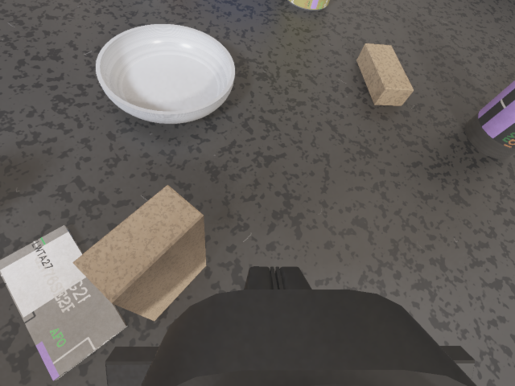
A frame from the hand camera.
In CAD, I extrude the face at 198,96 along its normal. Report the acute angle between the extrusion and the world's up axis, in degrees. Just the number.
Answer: 0
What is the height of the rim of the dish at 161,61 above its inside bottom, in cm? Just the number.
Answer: 1.8
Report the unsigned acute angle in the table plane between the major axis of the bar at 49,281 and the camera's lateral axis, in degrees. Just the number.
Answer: 49
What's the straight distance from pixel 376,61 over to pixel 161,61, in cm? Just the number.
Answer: 18.8
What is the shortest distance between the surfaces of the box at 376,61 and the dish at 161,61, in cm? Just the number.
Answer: 12.7
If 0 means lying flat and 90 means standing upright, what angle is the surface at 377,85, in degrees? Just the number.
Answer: 90
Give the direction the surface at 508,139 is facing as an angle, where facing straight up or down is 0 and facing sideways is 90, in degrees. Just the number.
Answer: 90
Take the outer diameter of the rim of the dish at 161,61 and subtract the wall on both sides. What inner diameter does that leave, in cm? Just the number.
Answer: 9.3
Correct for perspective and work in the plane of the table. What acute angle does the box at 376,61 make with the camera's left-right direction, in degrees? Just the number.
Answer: 84
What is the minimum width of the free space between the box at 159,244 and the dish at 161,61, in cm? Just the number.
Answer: 8.3
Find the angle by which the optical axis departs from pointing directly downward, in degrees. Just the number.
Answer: 30
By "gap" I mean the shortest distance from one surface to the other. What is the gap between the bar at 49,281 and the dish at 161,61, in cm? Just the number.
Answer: 8.1
